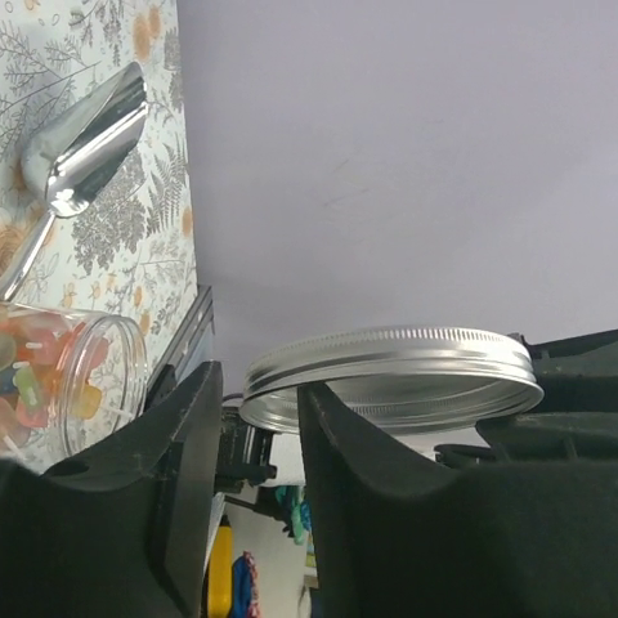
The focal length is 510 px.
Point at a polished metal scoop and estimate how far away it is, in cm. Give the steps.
Pixel: (74, 155)
Opposite edges: (24, 149), (90, 204)
Span in pixels = √((90 - 24)² + (204 - 149)²) = 86 px
Actual span ≈ 5.3 cm
Distance = focal length × actual span / span in pixels = 510 × 5.3 / 86 = 31.4 cm
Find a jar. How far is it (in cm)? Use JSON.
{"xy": [22, 383], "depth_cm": 25.0}
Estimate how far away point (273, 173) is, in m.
0.679
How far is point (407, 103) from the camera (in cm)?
60.9
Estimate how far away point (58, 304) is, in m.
0.381
